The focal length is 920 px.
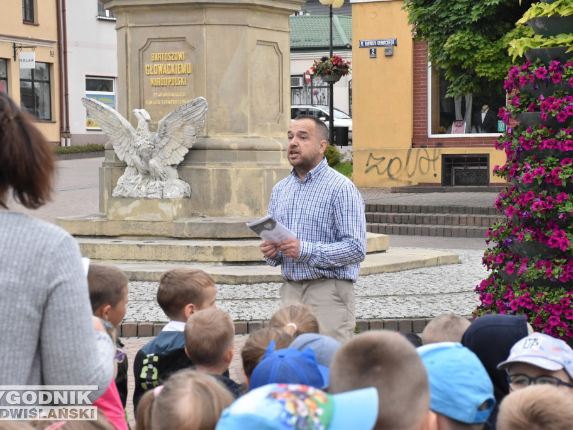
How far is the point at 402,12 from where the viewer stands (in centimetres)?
2279

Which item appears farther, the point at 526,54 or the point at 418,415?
the point at 526,54

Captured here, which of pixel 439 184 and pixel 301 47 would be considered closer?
pixel 439 184

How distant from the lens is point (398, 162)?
2282cm

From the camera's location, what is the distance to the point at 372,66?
2318 centimetres

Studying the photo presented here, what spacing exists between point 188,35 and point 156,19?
465 millimetres

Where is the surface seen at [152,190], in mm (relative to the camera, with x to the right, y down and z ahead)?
(-1572, -288, 10746)

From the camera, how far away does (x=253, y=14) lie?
11.1 m

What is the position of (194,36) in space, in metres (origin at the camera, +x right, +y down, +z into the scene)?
(-1.10, -2.12, 10.92)

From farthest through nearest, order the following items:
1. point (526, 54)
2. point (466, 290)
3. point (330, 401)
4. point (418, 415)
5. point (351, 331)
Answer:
point (466, 290) → point (526, 54) → point (351, 331) → point (418, 415) → point (330, 401)

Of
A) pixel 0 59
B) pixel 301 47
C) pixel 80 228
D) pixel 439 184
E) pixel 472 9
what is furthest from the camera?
pixel 301 47

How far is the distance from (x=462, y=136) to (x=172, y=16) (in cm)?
1283

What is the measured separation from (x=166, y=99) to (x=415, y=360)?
9099 millimetres

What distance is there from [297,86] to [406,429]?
1911 inches

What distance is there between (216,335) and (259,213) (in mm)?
7391

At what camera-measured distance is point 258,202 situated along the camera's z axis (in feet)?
35.9

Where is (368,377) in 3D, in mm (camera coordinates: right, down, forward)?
(205, 404, 2279)

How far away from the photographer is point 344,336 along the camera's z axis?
5070 mm

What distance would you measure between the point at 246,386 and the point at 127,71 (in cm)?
827

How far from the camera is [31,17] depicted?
123ft

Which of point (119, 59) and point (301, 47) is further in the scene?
point (301, 47)

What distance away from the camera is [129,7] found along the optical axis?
1111cm

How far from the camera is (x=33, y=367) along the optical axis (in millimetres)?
2367
